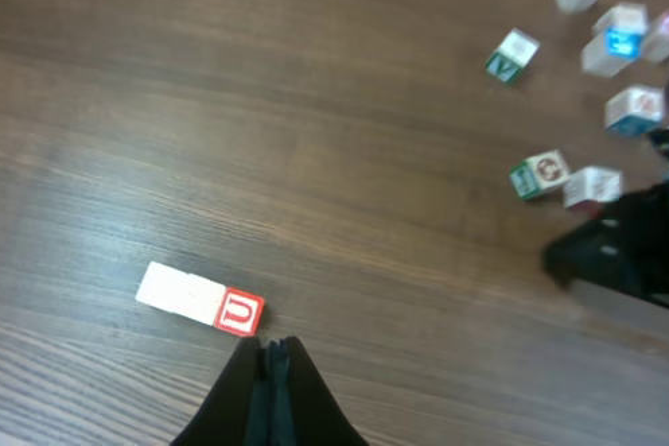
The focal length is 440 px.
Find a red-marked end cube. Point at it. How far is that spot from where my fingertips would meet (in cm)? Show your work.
Where the fingertips would meet: at (271, 359), depth ≈ 9.5 cm
Red-marked end cube: at (237, 320), depth ≈ 31.9 cm
Ahead = object depth - fingertip depth = 31.9 - 9.5 = 22.4 cm
Right of the fingertips ≈ -2.7 cm
Down from the fingertips ≈ 5.0 cm
Total distance = √(ahead² + right² + down²) = √(22.4² + (-2.7)² + 5.0²) = 23.1 cm
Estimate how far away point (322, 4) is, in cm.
44.8
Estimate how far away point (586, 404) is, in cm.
34.3
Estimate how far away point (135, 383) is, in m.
0.330
